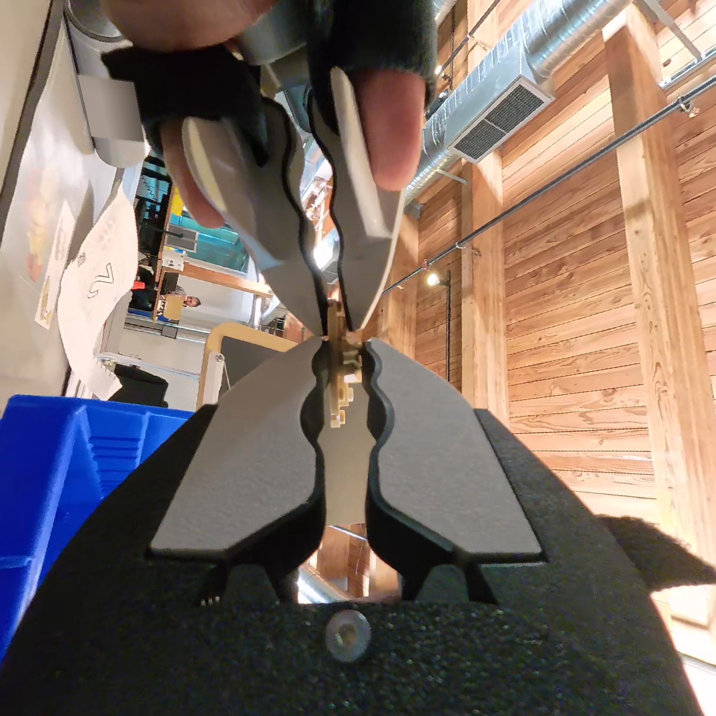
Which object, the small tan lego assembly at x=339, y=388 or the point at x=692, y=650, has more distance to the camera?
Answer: the point at x=692, y=650
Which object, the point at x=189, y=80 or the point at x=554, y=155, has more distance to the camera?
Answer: the point at x=554, y=155
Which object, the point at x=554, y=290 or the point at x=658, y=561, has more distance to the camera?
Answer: the point at x=554, y=290
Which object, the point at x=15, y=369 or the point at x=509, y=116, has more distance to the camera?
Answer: the point at x=509, y=116
